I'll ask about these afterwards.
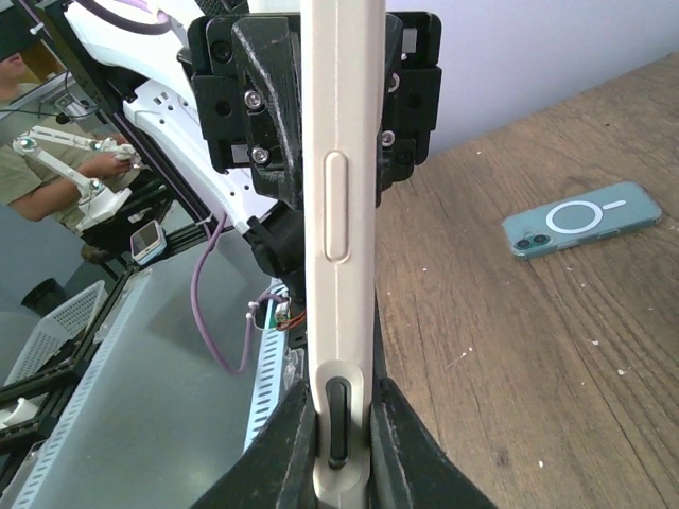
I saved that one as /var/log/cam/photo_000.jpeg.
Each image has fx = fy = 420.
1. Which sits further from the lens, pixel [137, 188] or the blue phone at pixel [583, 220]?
I'd go with pixel [137, 188].
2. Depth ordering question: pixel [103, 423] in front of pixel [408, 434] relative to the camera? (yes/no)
no
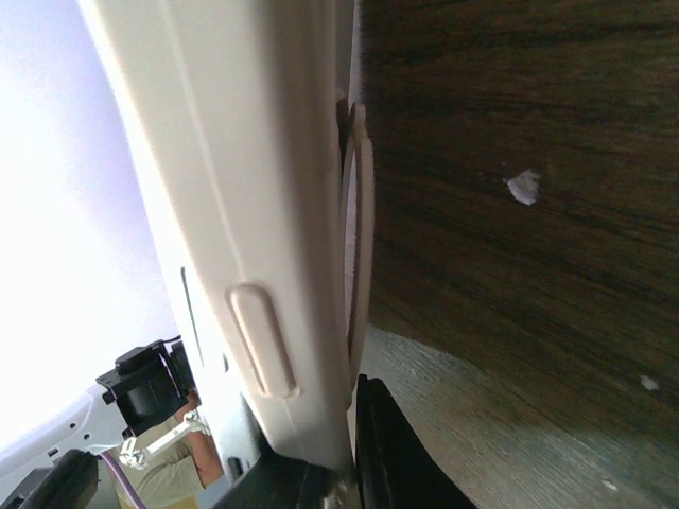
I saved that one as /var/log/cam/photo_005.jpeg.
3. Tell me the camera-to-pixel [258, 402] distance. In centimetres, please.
It's about 5.5 cm away.
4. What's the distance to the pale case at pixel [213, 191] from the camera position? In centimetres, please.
Roughly 3.9 cm.
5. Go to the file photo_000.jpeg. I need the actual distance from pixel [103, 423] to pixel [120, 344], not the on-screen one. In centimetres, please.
The distance is about 17.1 cm.
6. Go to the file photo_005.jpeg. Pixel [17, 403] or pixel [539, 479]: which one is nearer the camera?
pixel [539, 479]
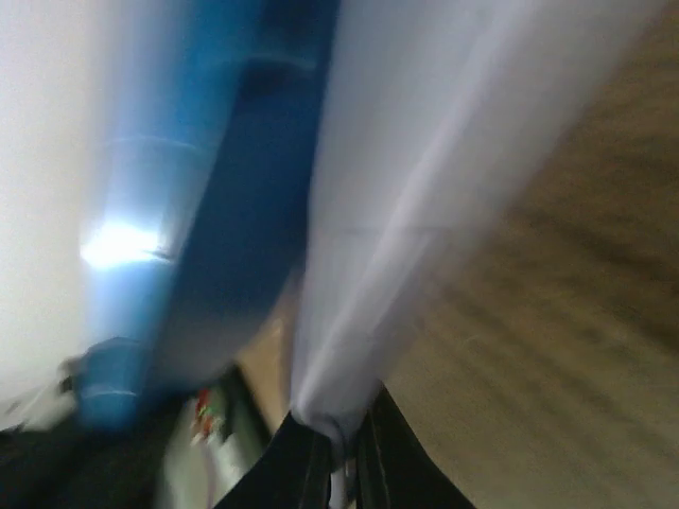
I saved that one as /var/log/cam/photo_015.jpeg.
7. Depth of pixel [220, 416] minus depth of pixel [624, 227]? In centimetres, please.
Approximately 36.5 cm.
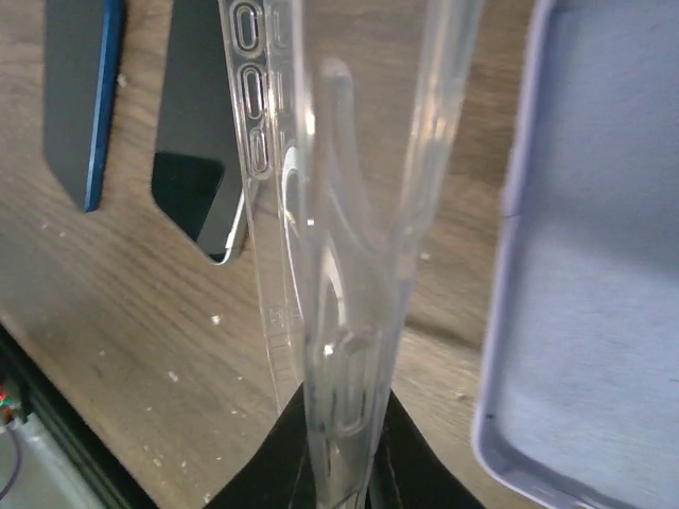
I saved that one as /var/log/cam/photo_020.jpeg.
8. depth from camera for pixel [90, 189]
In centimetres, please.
Its depth is about 26.9 cm.
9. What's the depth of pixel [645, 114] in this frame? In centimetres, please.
It's 9.9 cm away.
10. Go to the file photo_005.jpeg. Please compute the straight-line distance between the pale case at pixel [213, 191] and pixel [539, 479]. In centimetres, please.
Just about 9.8 cm.
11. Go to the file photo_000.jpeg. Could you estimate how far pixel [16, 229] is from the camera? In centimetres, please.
Around 302.4 cm.
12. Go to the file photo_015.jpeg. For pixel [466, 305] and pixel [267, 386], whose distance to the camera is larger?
Pixel [267, 386], by depth.
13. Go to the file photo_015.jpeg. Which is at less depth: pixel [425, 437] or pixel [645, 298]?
Pixel [645, 298] is nearer.
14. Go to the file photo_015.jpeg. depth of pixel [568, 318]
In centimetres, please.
It's roughly 11.7 cm from the lens.
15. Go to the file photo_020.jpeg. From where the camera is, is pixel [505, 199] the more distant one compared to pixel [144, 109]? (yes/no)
no
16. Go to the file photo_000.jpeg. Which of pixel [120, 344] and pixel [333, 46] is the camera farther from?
The farther one is pixel [120, 344].
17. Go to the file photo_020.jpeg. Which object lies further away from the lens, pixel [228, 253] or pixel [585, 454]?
pixel [228, 253]
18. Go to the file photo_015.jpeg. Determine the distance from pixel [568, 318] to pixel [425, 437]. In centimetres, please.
Estimated: 8.6 cm.
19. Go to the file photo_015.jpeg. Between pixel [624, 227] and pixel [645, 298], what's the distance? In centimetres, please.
That's roughly 1.8 cm.
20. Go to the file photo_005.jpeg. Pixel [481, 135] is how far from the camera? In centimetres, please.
Around 7.2 cm.
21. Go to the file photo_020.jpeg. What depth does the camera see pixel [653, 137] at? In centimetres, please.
It's about 9.9 cm away.
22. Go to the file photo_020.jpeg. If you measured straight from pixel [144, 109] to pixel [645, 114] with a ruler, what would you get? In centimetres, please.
Roughly 22.4 cm in a straight line.
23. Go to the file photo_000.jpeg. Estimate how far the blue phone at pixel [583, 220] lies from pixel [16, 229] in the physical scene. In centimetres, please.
They're about 368.8 cm apart.
